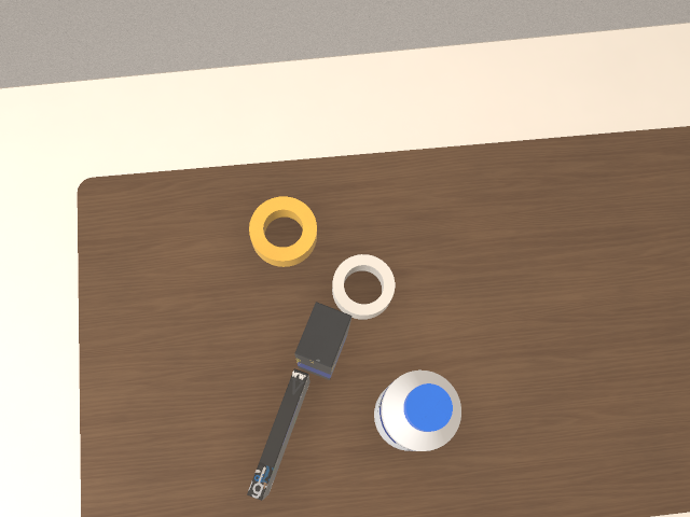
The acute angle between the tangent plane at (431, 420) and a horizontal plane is 0 deg.
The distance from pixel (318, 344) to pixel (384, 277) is 0.109m.
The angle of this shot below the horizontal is 75 deg.
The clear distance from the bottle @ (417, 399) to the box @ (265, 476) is 0.054m.
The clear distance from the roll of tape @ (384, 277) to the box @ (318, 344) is 0.015m.
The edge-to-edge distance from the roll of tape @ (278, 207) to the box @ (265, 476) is 0.091m.
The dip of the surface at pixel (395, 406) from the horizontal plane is 57 deg.
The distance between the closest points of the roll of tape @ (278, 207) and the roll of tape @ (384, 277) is 0.028m.
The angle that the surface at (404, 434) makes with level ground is 57 deg.
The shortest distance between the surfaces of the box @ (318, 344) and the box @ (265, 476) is 0.007m.
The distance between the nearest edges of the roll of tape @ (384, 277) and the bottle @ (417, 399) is 0.055m.
